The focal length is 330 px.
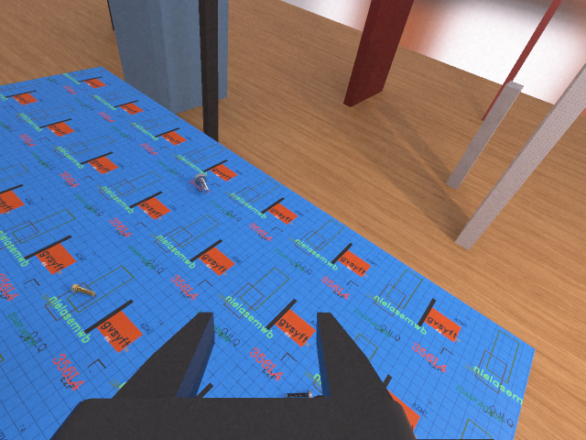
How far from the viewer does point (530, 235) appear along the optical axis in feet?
6.244

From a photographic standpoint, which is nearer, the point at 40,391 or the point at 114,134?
the point at 40,391

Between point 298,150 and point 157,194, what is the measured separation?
164.2 cm

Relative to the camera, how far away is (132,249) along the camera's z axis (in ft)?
1.626

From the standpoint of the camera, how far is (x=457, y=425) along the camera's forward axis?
1.283 feet

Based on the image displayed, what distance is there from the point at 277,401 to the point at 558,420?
5.289 feet

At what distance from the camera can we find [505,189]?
4.820 ft

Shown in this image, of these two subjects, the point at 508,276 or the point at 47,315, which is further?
the point at 508,276

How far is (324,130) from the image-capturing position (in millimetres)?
2393

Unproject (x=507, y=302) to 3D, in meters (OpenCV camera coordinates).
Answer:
(0.987, 0.381, 1.522)

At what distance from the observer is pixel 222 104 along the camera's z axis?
2.428 meters

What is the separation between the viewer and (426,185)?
2096 millimetres

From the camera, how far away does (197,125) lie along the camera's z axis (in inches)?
85.95

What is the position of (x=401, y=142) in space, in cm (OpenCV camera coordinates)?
(80.1, -57.1, 244.4)

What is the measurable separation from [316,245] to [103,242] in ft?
1.085

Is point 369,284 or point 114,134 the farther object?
point 114,134

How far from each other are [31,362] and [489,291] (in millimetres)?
1703
